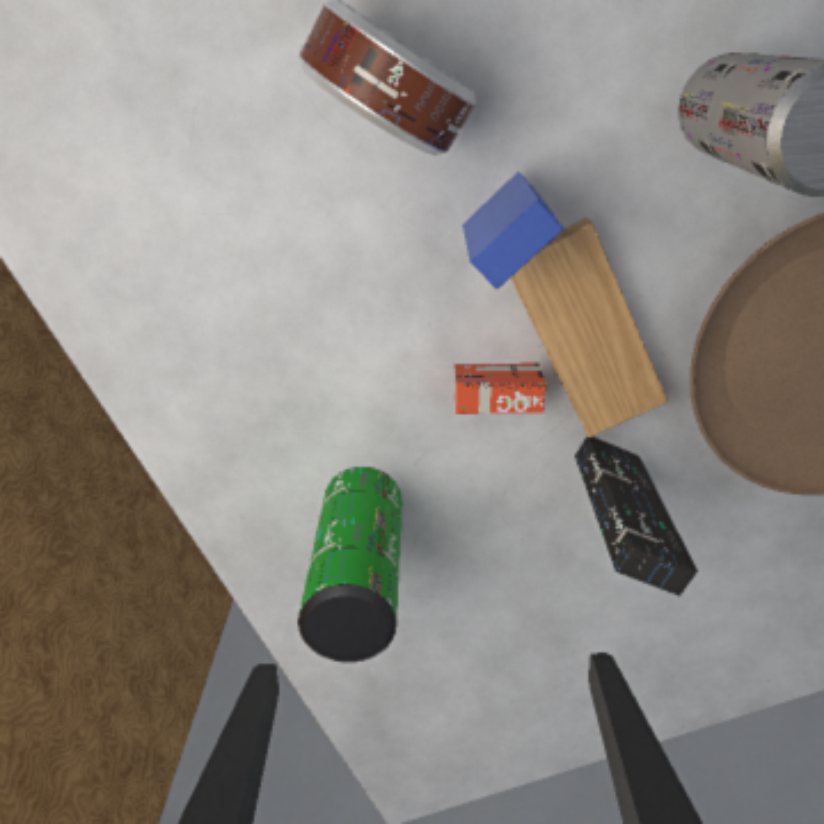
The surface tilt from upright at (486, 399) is 90°.
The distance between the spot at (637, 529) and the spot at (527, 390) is 0.11 m.
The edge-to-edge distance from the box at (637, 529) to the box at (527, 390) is 0.05 m.
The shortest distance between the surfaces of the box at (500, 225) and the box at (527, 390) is 0.07 m.
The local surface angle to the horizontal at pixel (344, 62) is 29°.
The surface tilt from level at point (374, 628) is 1°.
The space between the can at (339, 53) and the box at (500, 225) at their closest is 0.04 m.
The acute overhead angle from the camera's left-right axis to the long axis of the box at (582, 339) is 62°.
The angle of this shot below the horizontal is 64°.
